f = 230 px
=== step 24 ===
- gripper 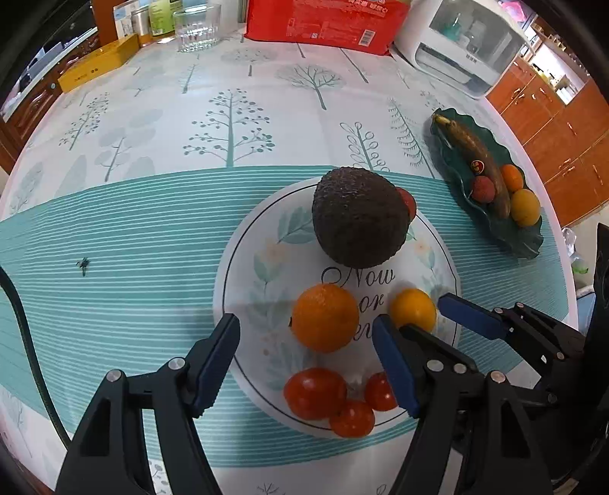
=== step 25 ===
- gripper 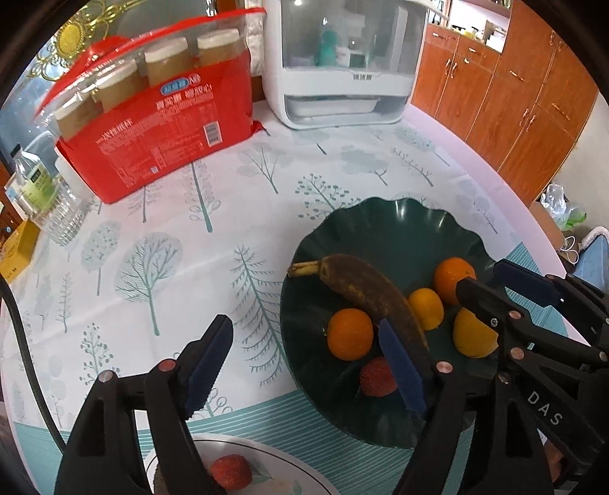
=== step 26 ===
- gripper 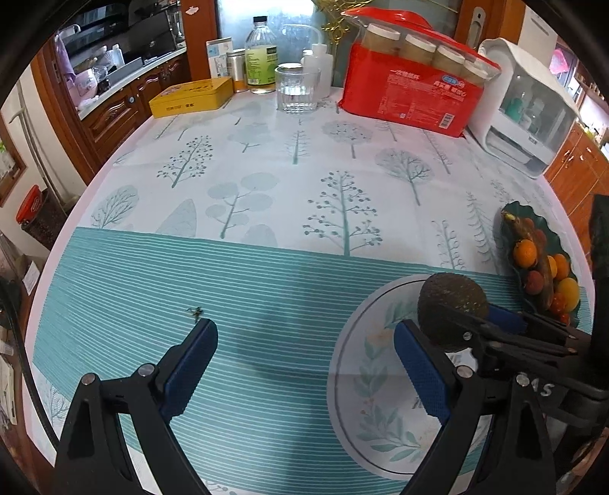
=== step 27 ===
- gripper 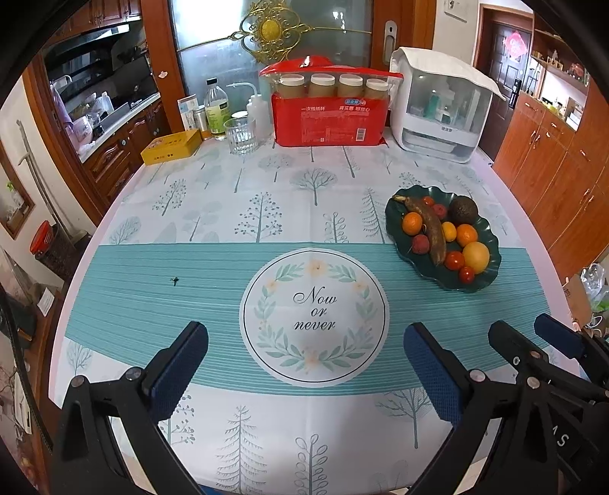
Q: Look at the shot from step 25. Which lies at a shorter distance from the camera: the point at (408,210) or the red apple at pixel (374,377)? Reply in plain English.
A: I'd say the red apple at pixel (374,377).
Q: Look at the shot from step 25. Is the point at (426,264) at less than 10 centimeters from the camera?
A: no
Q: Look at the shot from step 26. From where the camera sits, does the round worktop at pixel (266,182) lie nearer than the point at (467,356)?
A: no
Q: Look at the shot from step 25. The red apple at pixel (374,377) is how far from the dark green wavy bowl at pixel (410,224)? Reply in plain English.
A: Just about 16.0 centimeters.
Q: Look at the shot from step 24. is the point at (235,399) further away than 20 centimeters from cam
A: no
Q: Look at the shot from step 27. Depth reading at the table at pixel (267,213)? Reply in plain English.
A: It's about 41.5 centimeters away.
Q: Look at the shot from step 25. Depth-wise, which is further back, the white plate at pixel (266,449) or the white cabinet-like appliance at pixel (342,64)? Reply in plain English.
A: The white cabinet-like appliance is deeper.
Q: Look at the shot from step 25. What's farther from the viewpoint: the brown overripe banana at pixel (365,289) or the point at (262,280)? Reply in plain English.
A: That's the point at (262,280).
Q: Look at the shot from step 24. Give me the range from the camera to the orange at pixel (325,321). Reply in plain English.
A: I'd say 11.9 centimeters.
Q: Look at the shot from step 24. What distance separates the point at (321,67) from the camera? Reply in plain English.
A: Roughly 25.7 centimeters from the viewpoint.
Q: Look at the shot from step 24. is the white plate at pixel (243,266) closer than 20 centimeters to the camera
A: yes
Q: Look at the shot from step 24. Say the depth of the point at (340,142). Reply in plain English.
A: It's about 20.5 centimeters away.
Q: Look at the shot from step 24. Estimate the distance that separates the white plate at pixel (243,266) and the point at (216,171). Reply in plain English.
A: That's roughly 8.4 centimeters.
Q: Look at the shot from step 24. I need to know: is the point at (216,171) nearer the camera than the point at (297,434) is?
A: no
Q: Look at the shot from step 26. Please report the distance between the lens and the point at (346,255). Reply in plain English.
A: It's about 22.5 centimeters away.
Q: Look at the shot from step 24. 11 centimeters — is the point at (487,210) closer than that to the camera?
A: no
